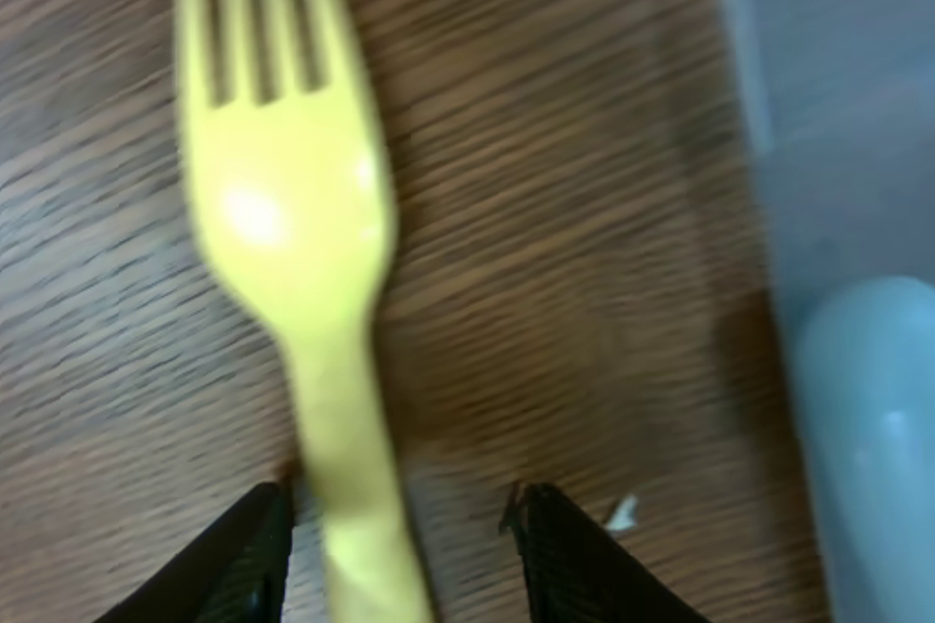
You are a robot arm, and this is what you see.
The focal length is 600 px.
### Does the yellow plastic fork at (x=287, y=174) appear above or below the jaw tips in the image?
above

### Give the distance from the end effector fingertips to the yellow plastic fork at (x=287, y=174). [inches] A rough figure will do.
2

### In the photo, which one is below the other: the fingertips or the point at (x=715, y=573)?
the point at (x=715, y=573)

